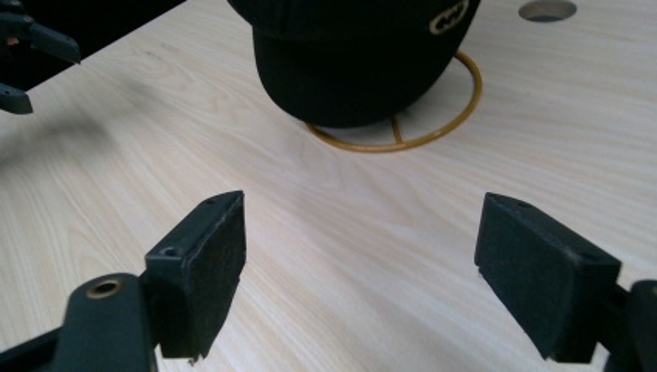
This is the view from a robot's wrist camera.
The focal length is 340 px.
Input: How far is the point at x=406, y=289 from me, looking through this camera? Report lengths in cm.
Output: Maybe 19.1cm.
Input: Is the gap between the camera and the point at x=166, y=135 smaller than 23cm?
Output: No.
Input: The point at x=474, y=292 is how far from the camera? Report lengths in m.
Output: Around 0.181m.
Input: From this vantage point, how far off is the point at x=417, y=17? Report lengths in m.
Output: That's 0.174m.
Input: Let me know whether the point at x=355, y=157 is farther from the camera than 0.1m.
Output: Yes.
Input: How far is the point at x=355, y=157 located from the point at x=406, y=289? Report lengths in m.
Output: roughly 0.110m
